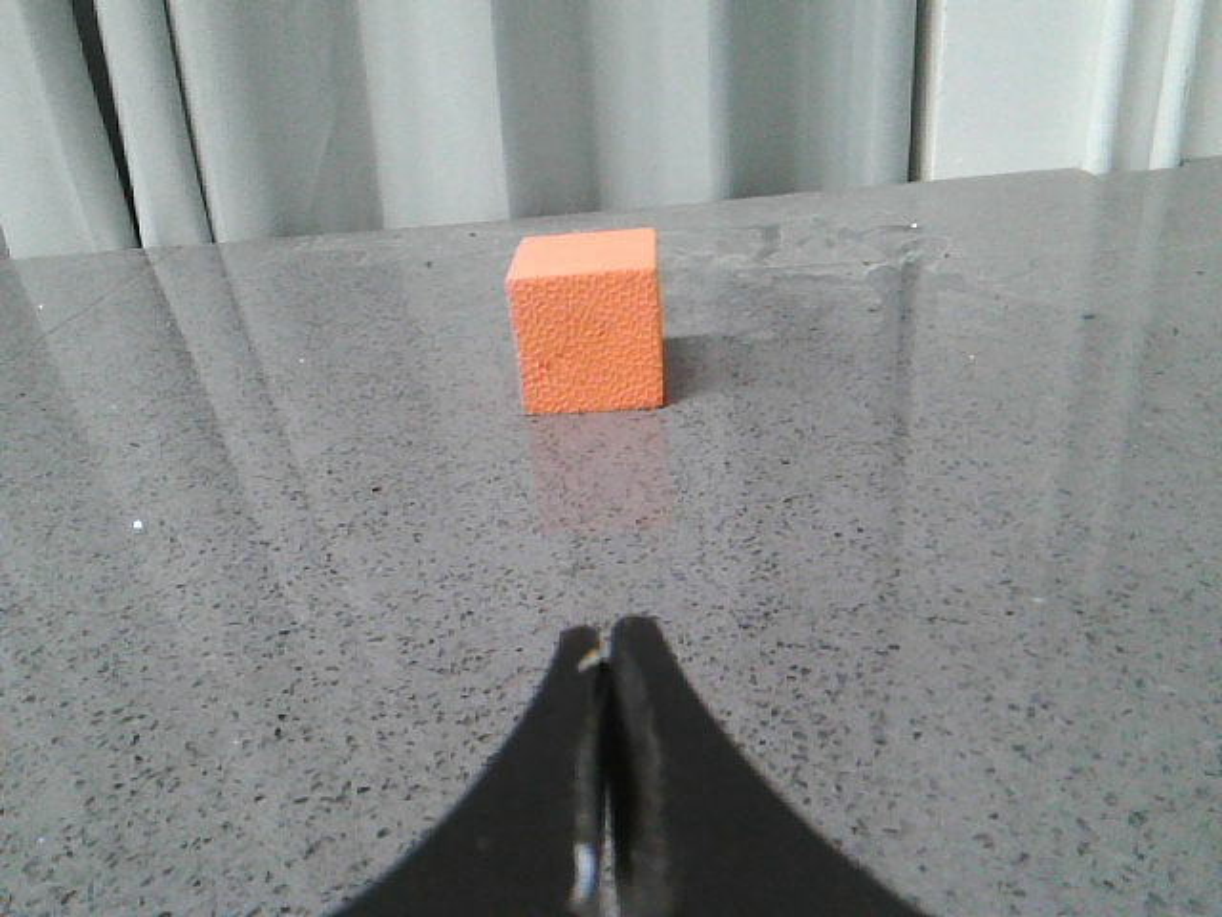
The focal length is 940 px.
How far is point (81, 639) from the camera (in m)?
0.276
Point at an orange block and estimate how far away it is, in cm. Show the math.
Location: (583, 287)
Opposite edges: (515, 326), (661, 317)
Size in the image = sqrt((661 - 515)^2 + (326 - 317)^2) = 146 px
Actual size ≈ 5.8 cm
Depth = focal length * actual size / size in the image = 940 * 5.8 / 146 = 37.3 cm
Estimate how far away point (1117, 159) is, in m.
0.677
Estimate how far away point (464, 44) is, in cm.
65.6
